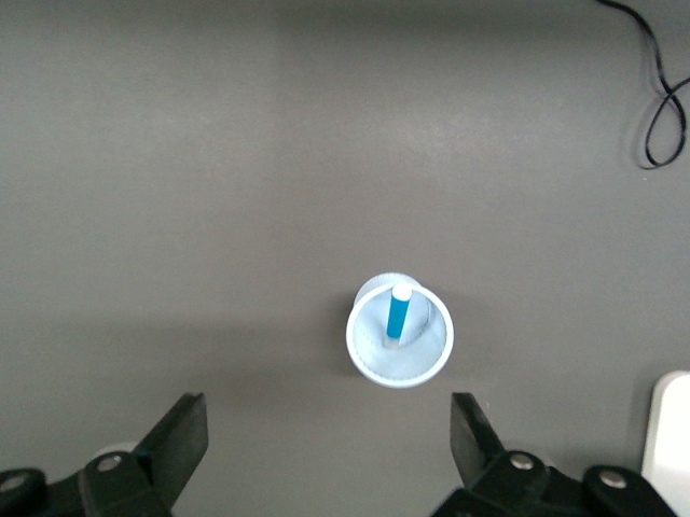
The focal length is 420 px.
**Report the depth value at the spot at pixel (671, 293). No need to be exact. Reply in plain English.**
The spot at pixel (671, 293) lies at roughly 17 inches from the camera.

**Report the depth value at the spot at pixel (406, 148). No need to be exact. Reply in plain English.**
The spot at pixel (406, 148) lies at roughly 17 inches from the camera.

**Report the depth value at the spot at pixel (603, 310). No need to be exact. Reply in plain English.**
The spot at pixel (603, 310) lies at roughly 18 inches from the camera.

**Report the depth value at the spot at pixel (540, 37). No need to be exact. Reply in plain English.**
The spot at pixel (540, 37) lies at roughly 16 inches from the camera.

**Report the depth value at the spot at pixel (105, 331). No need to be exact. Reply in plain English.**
The spot at pixel (105, 331) lies at roughly 18 inches from the camera.

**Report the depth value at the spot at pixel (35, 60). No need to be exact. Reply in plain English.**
The spot at pixel (35, 60) lies at roughly 17 inches from the camera.

